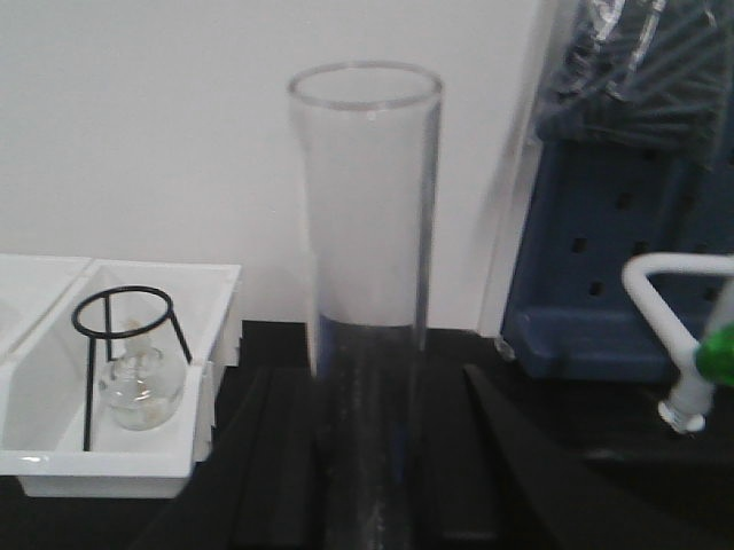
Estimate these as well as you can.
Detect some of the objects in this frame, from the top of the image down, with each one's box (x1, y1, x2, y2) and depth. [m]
- clear plastic bag: [537, 0, 734, 166]; 0.488 m
- white pipe: [622, 253, 734, 433]; 0.382 m
- white tray: [0, 253, 91, 363]; 0.608 m
- white tray: [0, 260, 240, 497]; 0.481 m
- green object: [695, 323, 734, 386]; 0.345 m
- clear glass bottle: [99, 333, 186, 431]; 0.513 m

